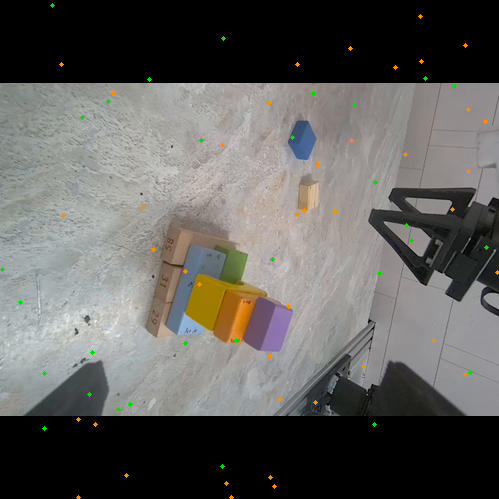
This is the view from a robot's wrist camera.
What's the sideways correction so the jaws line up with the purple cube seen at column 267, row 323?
Right 1.7 centimetres

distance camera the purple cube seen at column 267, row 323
19.5 centimetres

